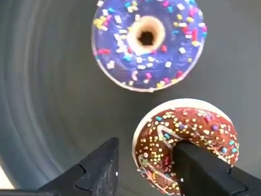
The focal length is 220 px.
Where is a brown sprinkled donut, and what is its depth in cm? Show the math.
Pixel: (199, 138)
Edges: (137, 166), (229, 117)
Span in pixels = √((229 - 137)² + (166 - 117)²) = 104 px
Real span ≈ 4.4 cm
Distance = focal length × real span / span in pixels = 220 × 4.4 / 104 = 9.3 cm
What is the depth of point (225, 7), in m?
0.102
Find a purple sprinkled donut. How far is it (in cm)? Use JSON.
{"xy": [148, 35], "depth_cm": 9.2}
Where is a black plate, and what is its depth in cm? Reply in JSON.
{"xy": [37, 87], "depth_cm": 10.0}
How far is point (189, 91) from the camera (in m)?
0.109
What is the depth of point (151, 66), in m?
0.091
